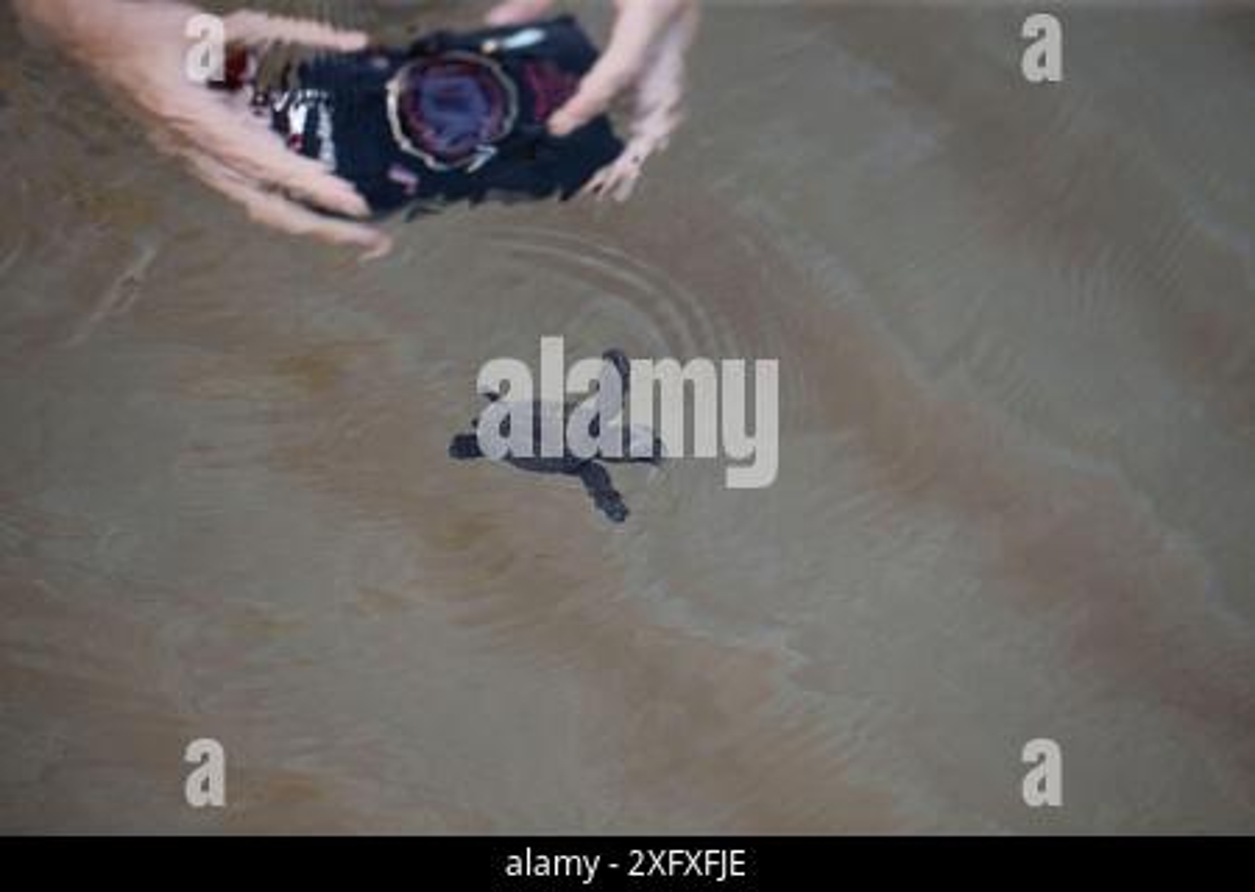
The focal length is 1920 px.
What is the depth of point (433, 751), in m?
0.683
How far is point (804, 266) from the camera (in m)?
0.677
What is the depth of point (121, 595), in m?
0.674
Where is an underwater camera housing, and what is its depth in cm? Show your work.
Pixel: (450, 118)
Edge pixels: (271, 124), (606, 118)
Size in the image = √((606 − 271)² + (124 − 118)²) = 335 px
True size ≈ 11.5 cm
Depth = focal length × true size ÷ size in the image = 1920 × 11.5 ÷ 335 = 65.9 cm
